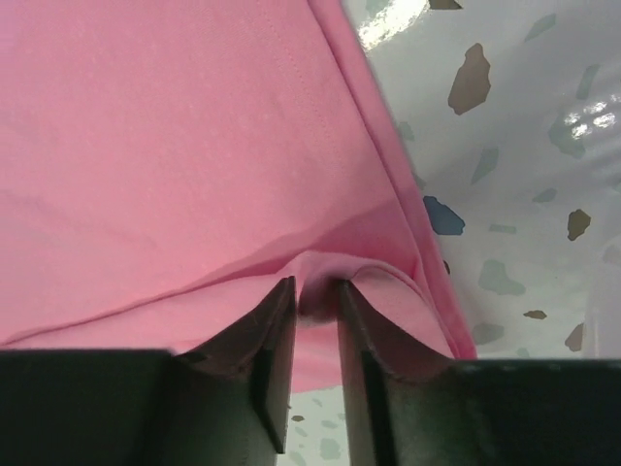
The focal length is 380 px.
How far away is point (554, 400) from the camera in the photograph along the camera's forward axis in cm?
3.1

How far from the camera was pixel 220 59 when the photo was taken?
15.6cm

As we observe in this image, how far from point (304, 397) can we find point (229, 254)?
111 mm

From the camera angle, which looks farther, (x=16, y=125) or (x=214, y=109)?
(x=16, y=125)

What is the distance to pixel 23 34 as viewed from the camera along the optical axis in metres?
0.179

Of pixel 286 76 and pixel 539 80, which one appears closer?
pixel 539 80

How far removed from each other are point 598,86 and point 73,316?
0.341m

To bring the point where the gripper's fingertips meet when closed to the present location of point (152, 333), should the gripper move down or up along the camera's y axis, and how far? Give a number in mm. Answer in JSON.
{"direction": "down", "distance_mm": 48}

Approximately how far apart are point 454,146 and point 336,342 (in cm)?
11.8

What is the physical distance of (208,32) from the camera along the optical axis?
5.96 inches

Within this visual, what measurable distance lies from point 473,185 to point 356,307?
0.248 feet

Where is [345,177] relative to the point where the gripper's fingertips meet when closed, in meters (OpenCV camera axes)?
(0.013, -0.044, 0.014)

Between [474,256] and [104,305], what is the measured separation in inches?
9.69

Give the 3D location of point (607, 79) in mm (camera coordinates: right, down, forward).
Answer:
(92, -51, 119)

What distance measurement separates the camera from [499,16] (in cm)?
12.0

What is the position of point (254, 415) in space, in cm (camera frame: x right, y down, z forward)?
(-1.2, 3.3, 7.1)

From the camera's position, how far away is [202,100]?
0.167m

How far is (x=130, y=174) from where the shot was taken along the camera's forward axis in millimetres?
201

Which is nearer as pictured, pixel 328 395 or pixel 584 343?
pixel 584 343

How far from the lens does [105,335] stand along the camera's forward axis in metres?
0.284

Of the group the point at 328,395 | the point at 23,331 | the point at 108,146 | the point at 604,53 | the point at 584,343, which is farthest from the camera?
the point at 23,331

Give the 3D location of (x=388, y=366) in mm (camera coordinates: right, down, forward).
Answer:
(12, 22, 64)

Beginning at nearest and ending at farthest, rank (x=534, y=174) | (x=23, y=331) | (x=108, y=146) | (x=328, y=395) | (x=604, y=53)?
(x=604, y=53) < (x=534, y=174) < (x=108, y=146) < (x=328, y=395) < (x=23, y=331)

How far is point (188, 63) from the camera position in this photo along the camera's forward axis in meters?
0.160

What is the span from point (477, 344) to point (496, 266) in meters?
0.045

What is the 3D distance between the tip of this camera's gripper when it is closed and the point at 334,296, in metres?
0.015

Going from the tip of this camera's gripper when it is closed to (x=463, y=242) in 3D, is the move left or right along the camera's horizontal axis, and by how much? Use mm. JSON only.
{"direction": "right", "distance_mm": 63}
